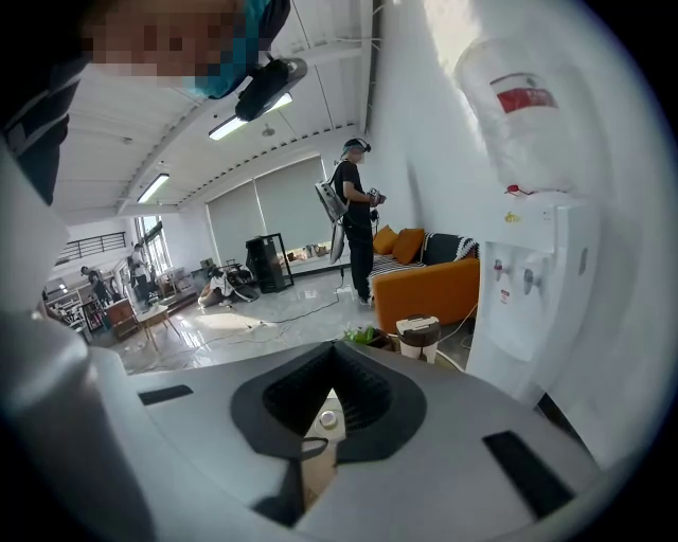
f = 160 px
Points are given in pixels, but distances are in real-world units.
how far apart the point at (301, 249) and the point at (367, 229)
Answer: 7.6 ft
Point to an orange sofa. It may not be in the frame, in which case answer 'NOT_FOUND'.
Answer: (440, 277)
